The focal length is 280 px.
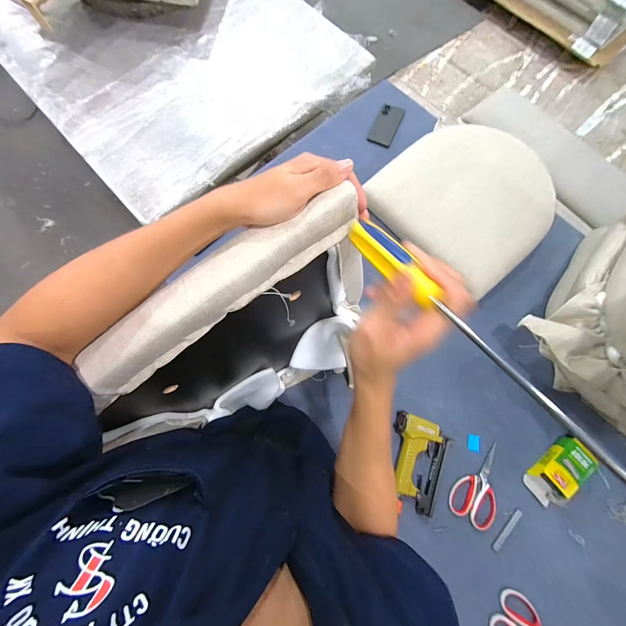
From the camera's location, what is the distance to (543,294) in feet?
2.58

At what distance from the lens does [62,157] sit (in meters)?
1.69

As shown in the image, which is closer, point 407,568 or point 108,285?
point 108,285

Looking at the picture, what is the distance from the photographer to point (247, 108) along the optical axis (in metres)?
0.95

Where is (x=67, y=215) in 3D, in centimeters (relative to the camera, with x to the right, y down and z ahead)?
(-149.4, -59.5, 170.2)

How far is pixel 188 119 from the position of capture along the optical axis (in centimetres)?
92.4

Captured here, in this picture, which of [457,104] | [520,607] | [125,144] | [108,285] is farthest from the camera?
[457,104]

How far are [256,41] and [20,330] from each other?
126.2cm

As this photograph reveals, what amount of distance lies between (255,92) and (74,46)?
0.64 metres

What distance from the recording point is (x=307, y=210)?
11.25 inches

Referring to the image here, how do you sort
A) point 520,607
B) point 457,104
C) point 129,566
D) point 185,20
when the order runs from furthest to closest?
point 457,104, point 185,20, point 520,607, point 129,566

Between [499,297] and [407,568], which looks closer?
[407,568]

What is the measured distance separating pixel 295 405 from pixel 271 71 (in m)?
1.13

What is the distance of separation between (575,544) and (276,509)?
0.82 metres

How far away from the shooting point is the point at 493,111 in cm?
177.3

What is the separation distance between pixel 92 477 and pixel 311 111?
1.14 metres

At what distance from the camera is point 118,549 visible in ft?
0.53

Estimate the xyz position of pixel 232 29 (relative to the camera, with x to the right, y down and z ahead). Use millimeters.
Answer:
(-294, -1029, 1015)

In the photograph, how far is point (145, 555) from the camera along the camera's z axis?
0.534ft

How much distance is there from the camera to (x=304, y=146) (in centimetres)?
91.7

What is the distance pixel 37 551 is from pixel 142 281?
209 millimetres

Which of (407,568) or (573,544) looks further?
(573,544)

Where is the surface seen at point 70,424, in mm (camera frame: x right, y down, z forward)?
(-203, 93, 235)
